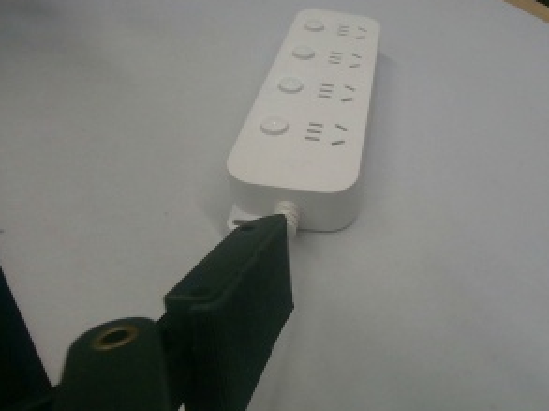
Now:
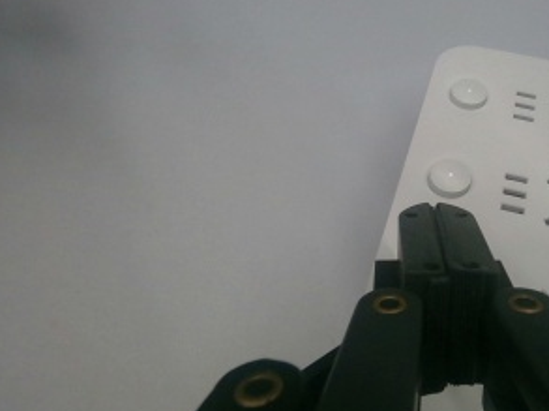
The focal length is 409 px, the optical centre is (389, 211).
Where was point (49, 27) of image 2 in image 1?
[34, 4]
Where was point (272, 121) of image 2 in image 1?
[202, 52]
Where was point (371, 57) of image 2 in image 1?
[262, 26]
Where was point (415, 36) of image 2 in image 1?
[289, 18]
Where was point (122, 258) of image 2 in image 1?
[118, 106]
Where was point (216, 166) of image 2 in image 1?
[170, 70]
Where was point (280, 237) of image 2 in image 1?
[213, 97]
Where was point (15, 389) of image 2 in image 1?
[66, 153]
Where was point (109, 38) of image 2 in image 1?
[82, 12]
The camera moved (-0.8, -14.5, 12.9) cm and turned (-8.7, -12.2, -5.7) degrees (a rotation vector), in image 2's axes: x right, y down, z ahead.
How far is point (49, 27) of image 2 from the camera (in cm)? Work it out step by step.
In image 1: (34, 4)
Lens distortion: small
With the camera's turn undone = (34, 4) rotated by (8.7, 12.2, 5.7) degrees = (163, -73)
Shift in x = 163 − 49 = 114 px
Pixels from centre = 163 − 389 = -226 px
Depth = (focal length × move right − pixels from centre × move ahead) / shift = (409 × (-0.8) − (-226) × 12.9) / 114 = (-327.2 − (-2915.4)) / 114 = 2588.2 / 114 = 22.7 cm
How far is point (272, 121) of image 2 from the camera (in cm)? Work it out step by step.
In image 1: (202, 52)
Lens distortion: small
With the camera's turn undone = (202, 52) rotated by (8.7, 12.2, 5.7) degrees = (309, -25)
Shift in y = -25 − 121 = -146 px
Pixels from centre = -25 − 211 = -236 px
Depth = (focal length × move down − pixels from centre × move ahead) / shift = (409 × (-14.5) − (-236) × 12.9) / (-146) = (-5930.5 − (-3044.4)) / (-146) = -2886.1 / (-146) = 19.8 cm
